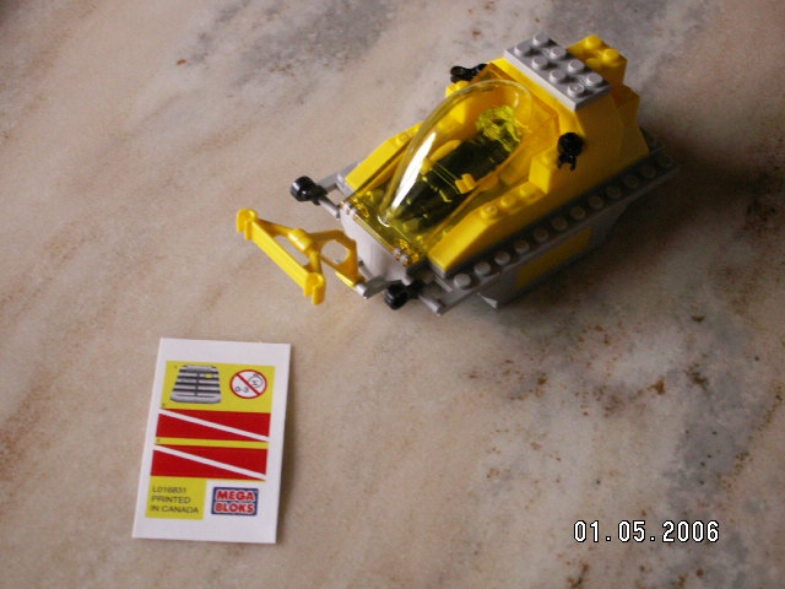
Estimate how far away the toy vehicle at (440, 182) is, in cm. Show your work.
Opposite edges: (295, 282), (625, 59)
Real span ~ 12.6 cm
Span in pixels = sqrt((625 - 295)**2 + (282 - 59)**2) = 398 px
Focal length ~ 1410 px
Distance from the camera = focal length * real span / span in pixels = 1410 * 12.6 / 398 = 44.6 cm
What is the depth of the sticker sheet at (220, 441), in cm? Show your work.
Opposite edges: (211, 340), (211, 542)
Real span ~ 5.9 cm
Span in pixels = 542 - 340 = 202 px
Distance from the camera = focal length * real span / span in pixels = 1410 * 5.9 / 202 = 41.2 cm
